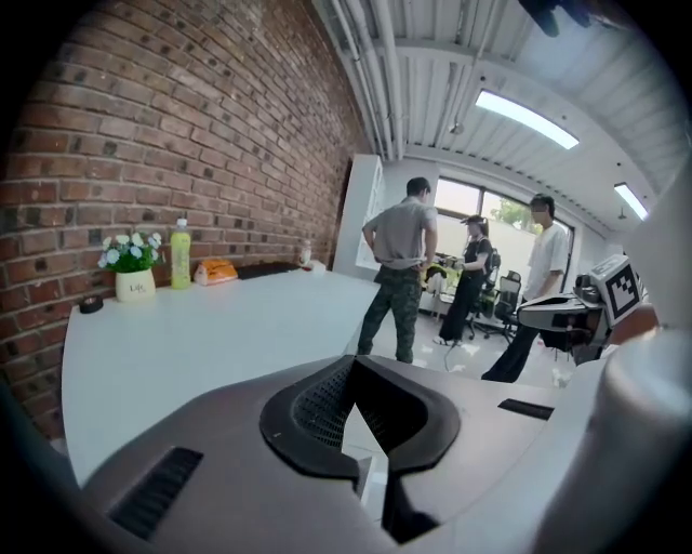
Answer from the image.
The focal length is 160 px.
### What's the depth of point (318,316) in this frame, in cm?
48.0

### how far is it point (310,203) to point (250,324)
(in cm)
104.2

### Are the camera and point (420,149) separated by more than 500 centimeters?
No

### Roughly how far is point (415,209) from point (318,316) in the actual scene, in cm?
95.6

